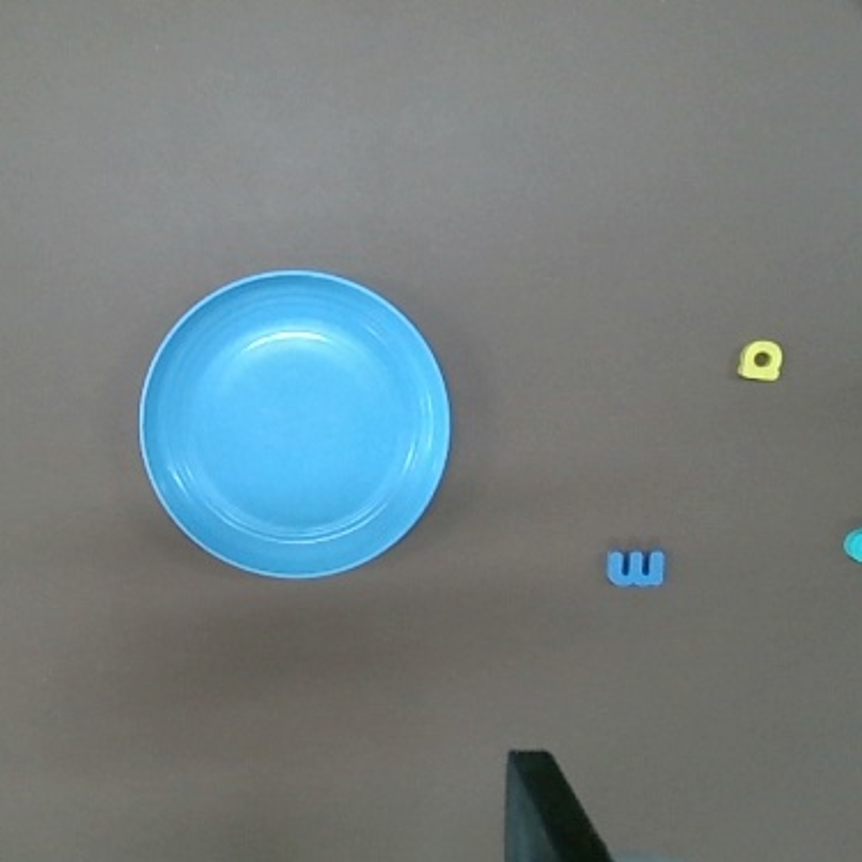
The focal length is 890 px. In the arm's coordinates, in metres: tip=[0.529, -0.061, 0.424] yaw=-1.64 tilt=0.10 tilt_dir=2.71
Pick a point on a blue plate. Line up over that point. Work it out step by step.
Blue plate: at (292, 390)
Spot straight below the gripper: (309, 413)
Offset right in the picture ≈ -0.011 m
Offset up in the picture ≈ 0.015 m
Picture right, in the arm's axes = (cos(yaw), sin(yaw)) = (cos(-1.64), sin(-1.64)) = (-0.069, -0.998)
Picture up, in the arm's axes = (-sin(yaw), cos(yaw)) = (0.998, -0.069)
Move = offset right * picture right + offset up * picture up = -0.011 * (-0.069, -0.998) + 0.015 * (0.998, -0.069) = (0.016, 0.010) m
Goal = tip + move = (0.529, -0.061) + (0.016, 0.010) = (0.545, -0.051) m
Length of the move = sqrt(0.016^2 + 0.010^2) = 0.019 m
Lined up to begin with (within 0.02 m)? 0.019 < 0.02, so yes
